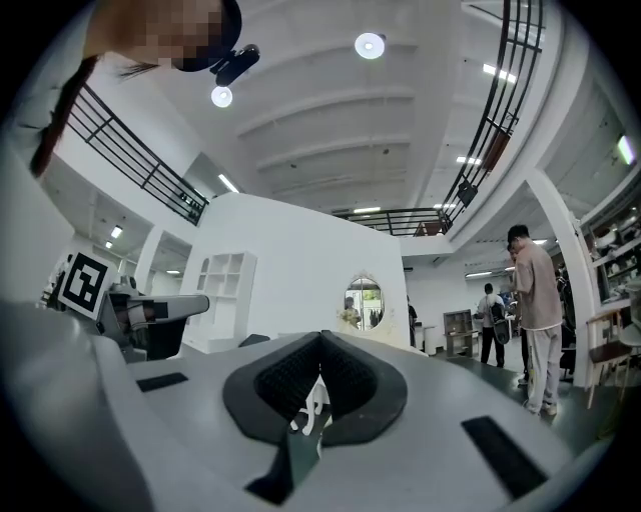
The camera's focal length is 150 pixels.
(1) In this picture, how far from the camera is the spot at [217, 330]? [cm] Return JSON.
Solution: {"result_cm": 185}
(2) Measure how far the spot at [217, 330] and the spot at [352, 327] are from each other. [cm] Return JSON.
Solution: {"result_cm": 188}
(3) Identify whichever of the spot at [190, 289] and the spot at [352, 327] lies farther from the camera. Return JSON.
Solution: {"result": "spot at [190, 289]"}
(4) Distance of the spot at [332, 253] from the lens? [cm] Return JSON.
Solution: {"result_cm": 184}
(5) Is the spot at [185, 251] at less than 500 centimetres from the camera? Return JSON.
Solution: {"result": true}
